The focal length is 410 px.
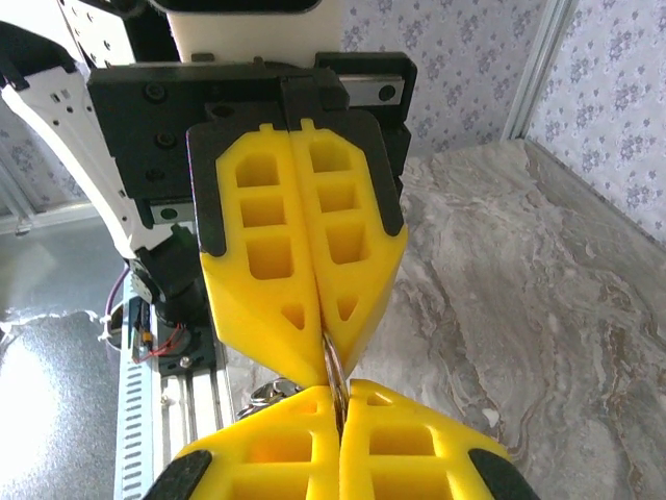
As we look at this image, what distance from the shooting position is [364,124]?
0.114 meters

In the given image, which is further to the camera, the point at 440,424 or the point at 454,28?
the point at 454,28

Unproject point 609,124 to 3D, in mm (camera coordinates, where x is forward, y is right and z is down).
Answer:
(738, 504, -231)

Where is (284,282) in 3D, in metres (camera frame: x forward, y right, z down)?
(0.092, -0.011, 0.007)

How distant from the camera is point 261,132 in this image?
0.349ft

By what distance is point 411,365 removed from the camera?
1.717 feet

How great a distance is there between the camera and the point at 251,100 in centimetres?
12.0

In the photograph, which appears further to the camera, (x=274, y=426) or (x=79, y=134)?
(x=79, y=134)

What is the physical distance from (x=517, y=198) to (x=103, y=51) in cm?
72.0

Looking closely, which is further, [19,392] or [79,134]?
[19,392]

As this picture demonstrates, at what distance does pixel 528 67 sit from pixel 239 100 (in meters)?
0.912

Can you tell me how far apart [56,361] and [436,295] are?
0.523m

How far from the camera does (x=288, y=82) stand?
0.387 feet

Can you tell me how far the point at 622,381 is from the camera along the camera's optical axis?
0.509m

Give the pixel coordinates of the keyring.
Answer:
(333, 367)

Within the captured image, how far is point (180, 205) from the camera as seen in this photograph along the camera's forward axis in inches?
5.85

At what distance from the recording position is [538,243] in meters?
0.679

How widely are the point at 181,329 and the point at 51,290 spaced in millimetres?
234
